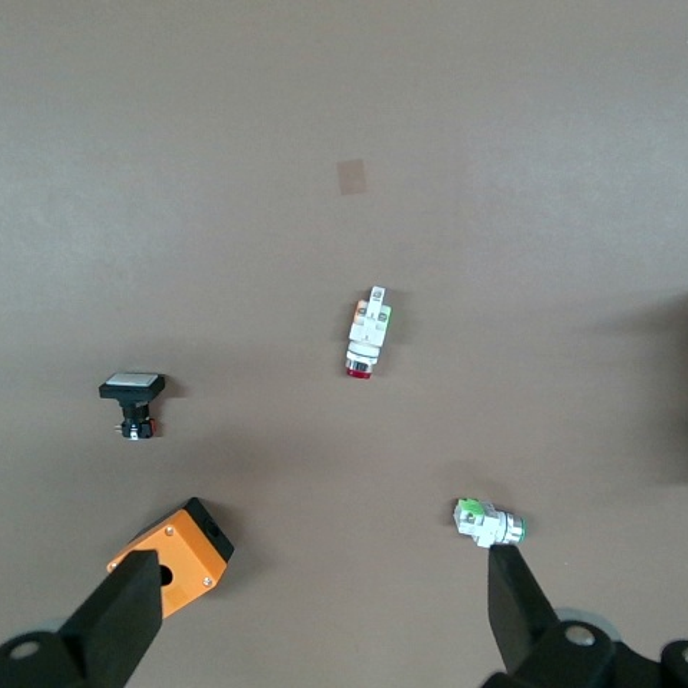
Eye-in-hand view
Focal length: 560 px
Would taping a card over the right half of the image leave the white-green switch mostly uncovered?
No
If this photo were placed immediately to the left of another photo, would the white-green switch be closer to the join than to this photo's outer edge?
Yes
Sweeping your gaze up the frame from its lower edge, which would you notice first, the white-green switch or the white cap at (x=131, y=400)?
The white-green switch
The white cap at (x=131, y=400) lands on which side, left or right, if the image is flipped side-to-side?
Right
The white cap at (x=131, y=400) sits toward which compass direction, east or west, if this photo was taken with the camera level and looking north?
West
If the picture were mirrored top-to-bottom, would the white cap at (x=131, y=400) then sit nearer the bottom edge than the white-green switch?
Yes
